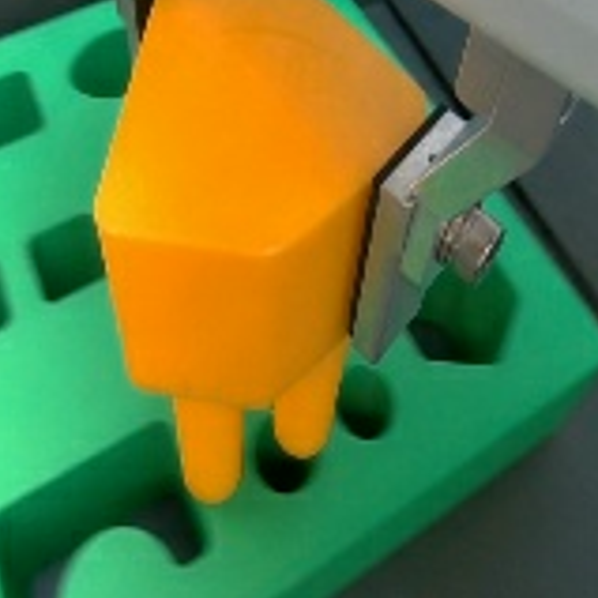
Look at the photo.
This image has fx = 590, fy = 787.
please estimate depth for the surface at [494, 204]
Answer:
25.2 centimeters
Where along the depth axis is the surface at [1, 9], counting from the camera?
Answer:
28.8 centimeters
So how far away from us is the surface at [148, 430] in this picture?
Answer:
19.3 centimeters
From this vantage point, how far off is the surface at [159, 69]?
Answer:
12.4 centimeters
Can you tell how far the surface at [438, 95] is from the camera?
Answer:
35.9 centimeters
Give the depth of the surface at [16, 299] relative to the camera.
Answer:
20.6 centimeters
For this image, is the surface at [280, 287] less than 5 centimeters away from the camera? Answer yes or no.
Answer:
no
